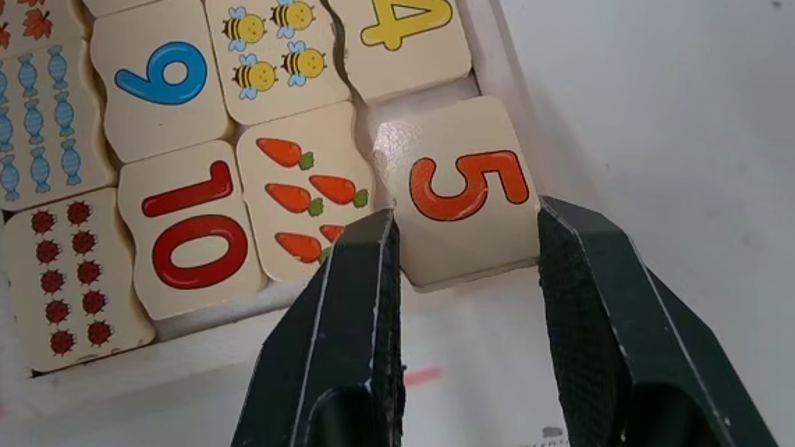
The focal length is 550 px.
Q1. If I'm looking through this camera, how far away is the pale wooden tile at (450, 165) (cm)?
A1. 10.1

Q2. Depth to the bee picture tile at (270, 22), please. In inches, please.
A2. 4.9

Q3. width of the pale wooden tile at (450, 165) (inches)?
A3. 1.0

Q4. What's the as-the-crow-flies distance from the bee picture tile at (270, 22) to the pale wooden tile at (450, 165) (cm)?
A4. 5.6

